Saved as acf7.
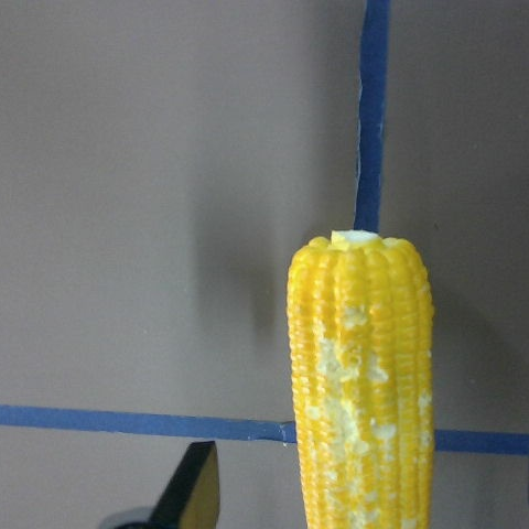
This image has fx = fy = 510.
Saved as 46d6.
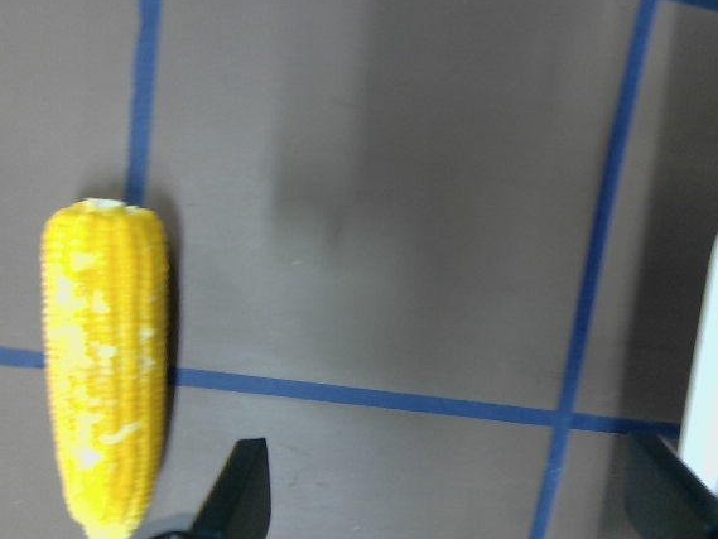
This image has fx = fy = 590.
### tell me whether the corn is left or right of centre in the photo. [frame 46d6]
left

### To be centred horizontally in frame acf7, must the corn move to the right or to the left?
left

